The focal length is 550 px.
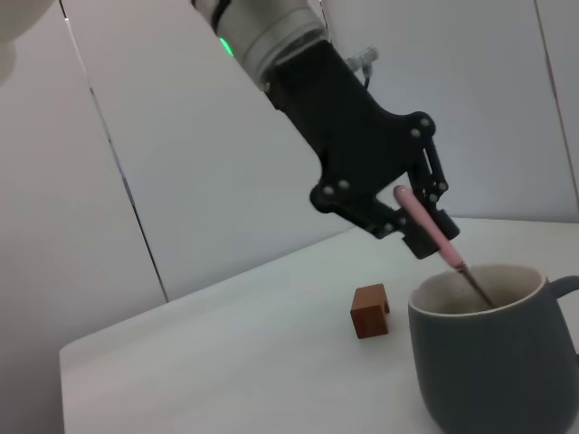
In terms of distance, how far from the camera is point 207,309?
75.9 cm

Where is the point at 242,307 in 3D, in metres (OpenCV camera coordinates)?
(-0.070, 0.118, 0.718)

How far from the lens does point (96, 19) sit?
2.727 ft

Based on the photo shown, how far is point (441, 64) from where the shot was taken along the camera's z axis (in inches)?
30.07

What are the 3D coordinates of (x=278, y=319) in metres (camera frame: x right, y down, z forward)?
(-0.020, 0.117, 0.633)

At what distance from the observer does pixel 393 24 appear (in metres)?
0.817

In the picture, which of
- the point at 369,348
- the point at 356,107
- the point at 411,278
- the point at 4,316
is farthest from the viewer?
the point at 4,316

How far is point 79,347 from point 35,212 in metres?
0.215

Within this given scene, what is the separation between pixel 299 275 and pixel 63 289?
0.364 m

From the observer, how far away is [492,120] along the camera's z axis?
72.4 cm

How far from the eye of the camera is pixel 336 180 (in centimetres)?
33.8

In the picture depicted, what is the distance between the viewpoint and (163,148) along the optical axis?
2.877 ft

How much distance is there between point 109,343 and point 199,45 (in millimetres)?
476

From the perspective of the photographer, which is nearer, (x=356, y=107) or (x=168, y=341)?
(x=356, y=107)

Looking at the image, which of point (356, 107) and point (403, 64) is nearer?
point (356, 107)

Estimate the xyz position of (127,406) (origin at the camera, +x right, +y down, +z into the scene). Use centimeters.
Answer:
(-15.9, 17.8, 52.3)

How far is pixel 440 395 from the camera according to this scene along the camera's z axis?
0.327m

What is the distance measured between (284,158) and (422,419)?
0.634 meters

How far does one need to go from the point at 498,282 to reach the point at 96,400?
0.412m

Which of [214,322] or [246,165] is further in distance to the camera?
[246,165]

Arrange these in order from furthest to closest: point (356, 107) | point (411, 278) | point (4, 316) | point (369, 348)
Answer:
point (4, 316) > point (411, 278) > point (369, 348) > point (356, 107)

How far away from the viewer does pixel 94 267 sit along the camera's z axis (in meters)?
0.856

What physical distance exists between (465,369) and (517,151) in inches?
18.57
